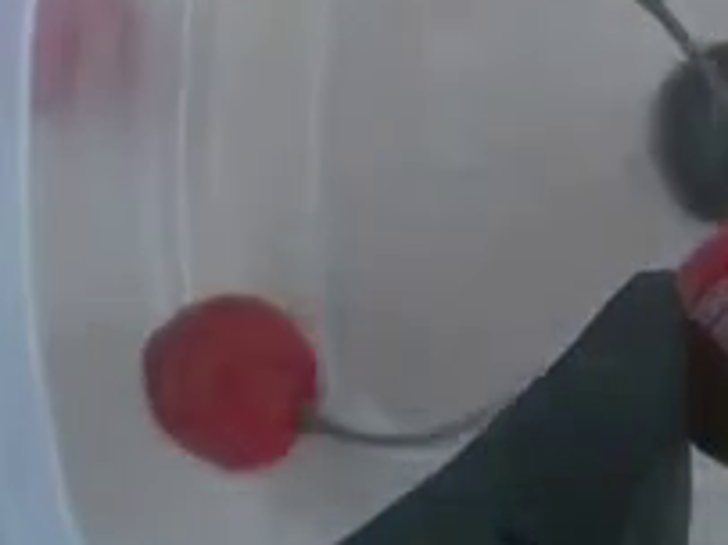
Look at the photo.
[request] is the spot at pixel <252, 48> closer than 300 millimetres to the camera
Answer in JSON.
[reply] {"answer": true}
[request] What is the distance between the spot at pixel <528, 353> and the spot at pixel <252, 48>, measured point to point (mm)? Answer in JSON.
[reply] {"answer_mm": 61}
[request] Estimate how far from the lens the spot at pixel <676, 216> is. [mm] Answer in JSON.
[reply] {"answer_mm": 170}
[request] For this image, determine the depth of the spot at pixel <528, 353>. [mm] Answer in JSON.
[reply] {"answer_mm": 174}
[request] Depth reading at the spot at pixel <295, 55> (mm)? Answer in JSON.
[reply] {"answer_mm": 178}
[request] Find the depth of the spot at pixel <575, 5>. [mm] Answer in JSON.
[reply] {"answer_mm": 171}
